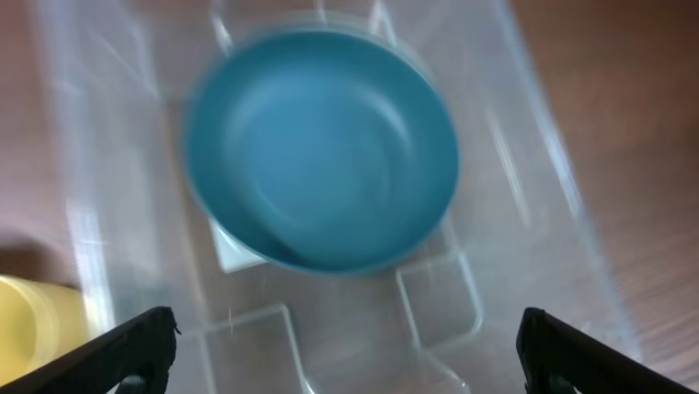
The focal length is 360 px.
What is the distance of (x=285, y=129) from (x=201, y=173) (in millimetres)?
80

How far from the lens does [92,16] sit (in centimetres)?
31.4

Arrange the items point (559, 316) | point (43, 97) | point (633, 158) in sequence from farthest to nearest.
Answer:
point (633, 158) → point (559, 316) → point (43, 97)

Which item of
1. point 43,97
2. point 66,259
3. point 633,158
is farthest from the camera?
point 633,158

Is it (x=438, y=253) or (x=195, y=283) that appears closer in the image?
(x=195, y=283)

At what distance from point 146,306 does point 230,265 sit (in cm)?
7.0

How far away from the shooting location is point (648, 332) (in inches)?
14.13

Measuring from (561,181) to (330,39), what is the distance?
278 millimetres

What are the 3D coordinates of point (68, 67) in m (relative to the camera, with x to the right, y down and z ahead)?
(-0.239, -0.110, 0.302)

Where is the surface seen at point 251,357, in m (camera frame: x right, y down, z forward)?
(-0.078, 0.128, 0.284)

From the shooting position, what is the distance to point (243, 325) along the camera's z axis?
287 mm

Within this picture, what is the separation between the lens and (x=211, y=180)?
0.262m

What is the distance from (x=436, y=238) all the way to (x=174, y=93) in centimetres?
27.0

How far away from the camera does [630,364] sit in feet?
0.209

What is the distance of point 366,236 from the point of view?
0.986ft

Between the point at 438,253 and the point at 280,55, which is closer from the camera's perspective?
the point at 280,55

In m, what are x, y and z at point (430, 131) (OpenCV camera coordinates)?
(0.067, -0.054, 0.297)

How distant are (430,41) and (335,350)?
0.320 meters

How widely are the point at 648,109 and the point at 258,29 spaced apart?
1.490 ft

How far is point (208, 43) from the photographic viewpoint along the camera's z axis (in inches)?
12.91

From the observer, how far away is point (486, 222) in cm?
34.9

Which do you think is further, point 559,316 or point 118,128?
point 559,316

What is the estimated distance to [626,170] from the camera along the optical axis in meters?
0.396
